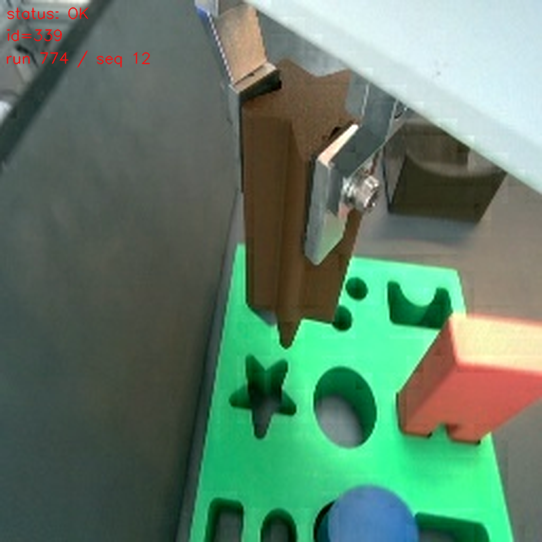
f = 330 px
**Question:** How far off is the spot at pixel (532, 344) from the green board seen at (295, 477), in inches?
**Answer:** 6.7

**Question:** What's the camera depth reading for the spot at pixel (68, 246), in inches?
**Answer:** 10.5

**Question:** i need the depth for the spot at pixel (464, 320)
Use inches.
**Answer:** 7.8

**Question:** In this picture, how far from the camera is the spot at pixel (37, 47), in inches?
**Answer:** 31.7

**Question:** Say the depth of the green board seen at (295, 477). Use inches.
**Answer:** 10.0

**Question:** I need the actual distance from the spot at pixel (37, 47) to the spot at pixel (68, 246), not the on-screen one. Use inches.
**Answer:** 30.7

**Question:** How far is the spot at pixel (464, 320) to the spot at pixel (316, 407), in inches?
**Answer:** 6.3

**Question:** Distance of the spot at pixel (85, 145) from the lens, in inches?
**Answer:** 11.8

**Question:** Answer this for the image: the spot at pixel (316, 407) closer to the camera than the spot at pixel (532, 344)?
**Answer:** no

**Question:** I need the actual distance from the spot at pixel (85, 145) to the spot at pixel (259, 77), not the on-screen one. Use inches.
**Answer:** 9.2

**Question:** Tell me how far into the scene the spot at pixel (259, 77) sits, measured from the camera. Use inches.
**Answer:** 5.1

